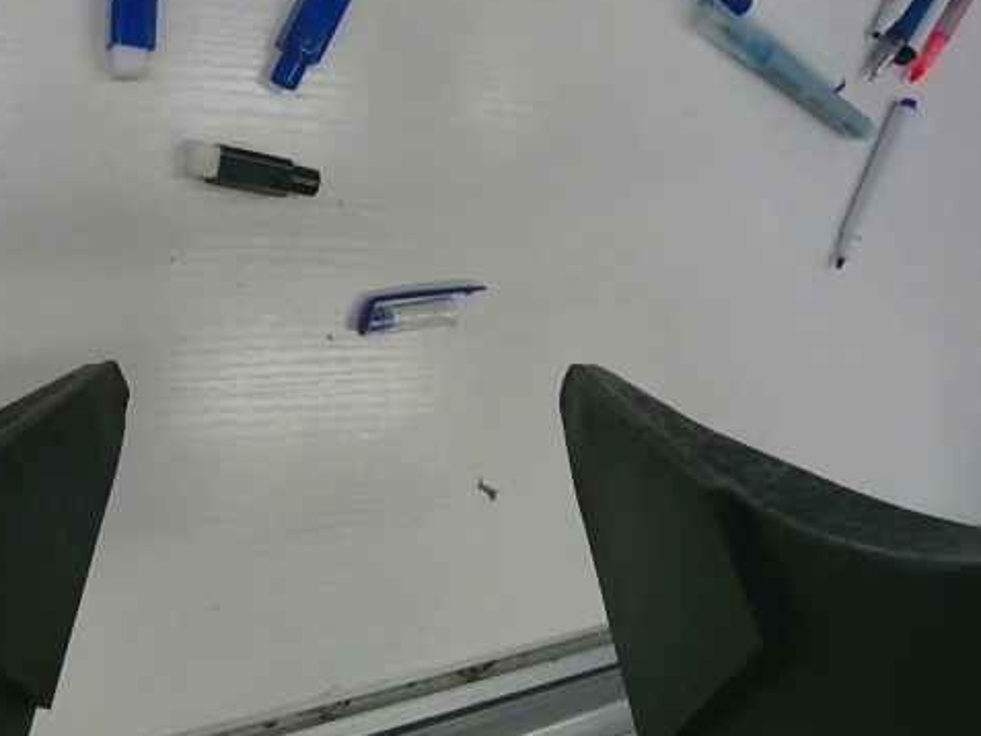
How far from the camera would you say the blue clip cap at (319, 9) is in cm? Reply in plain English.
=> Roughly 24.0 centimeters from the viewpoint.
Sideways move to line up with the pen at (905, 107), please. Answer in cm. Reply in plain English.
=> I'd say 25.9 centimeters right.
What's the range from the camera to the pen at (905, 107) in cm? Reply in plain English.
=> I'd say 37.8 centimeters.
